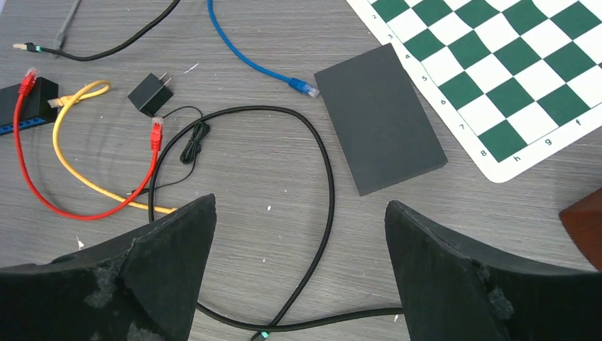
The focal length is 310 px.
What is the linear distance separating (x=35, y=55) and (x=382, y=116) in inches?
23.34

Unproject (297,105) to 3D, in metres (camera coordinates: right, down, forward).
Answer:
(-0.008, -0.086, 0.400)

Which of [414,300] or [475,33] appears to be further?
[475,33]

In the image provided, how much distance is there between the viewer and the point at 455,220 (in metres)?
0.33

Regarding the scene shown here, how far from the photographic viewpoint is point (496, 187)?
1.083 feet

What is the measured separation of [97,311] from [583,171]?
0.42m

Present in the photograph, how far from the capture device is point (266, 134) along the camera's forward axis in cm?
40.0

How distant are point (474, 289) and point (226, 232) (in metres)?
0.34

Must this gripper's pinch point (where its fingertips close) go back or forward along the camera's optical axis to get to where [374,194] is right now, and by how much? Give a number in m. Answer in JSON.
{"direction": "forward", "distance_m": 0.207}

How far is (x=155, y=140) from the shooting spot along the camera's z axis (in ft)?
1.29

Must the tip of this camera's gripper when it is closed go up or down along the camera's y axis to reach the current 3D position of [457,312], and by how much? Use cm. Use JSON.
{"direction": "down", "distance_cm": 2.0}

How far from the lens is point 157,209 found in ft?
1.33

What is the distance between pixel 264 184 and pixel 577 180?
34.1 cm

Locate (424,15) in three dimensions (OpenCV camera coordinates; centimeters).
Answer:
(15.5, -19.8, 38.8)

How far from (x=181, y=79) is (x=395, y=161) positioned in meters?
0.33

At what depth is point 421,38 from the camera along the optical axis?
1.255ft

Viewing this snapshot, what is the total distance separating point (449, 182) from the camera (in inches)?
13.46

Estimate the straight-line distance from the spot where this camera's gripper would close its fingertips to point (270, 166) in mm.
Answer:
244

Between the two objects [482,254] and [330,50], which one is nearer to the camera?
[482,254]

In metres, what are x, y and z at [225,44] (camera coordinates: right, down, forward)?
(-0.113, -0.185, 0.444)

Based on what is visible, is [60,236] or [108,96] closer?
[60,236]

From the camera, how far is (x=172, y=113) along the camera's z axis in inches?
17.23

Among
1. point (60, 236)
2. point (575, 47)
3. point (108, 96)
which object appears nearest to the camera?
point (575, 47)

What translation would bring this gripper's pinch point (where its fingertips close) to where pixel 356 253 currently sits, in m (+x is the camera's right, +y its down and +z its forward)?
(0.063, 0.076, 0.197)

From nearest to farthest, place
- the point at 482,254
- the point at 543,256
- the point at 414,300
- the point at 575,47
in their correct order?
1. the point at 482,254
2. the point at 414,300
3. the point at 543,256
4. the point at 575,47

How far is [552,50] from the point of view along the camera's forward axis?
1.138ft

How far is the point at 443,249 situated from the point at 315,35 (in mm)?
389
